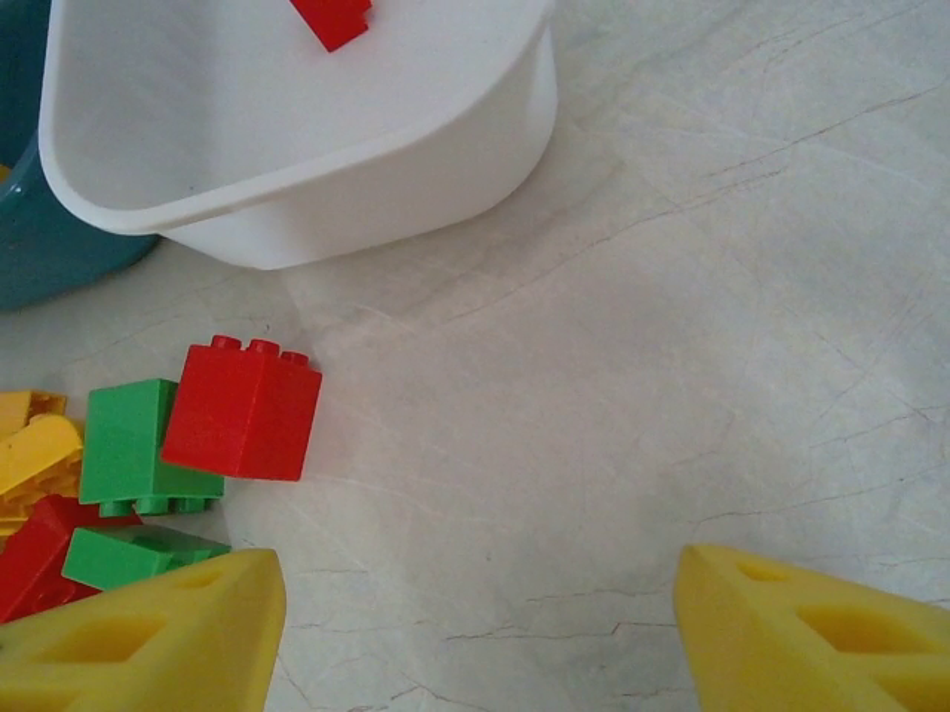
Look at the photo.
**Question:** To drag the white plastic tub at (202, 125) toward the centre of the photo, which way should it be pulled, right or left?
a) right
b) left
**Answer:** a

**Question:** If the image were flipped top to bottom before planning, on which side, right or left, would the white plastic tub at (202, 125) appear?
a) left
b) right
**Answer:** a

